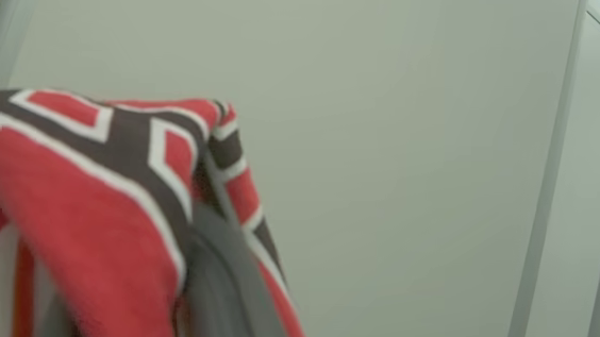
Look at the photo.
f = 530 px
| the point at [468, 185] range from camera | 100.9 cm |
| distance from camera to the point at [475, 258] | 105.4 cm |
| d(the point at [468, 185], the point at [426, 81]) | 22.2 cm |
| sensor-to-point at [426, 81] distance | 89.2 cm |
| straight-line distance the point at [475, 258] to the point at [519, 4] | 46.6 cm |
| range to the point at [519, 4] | 103.0 cm |
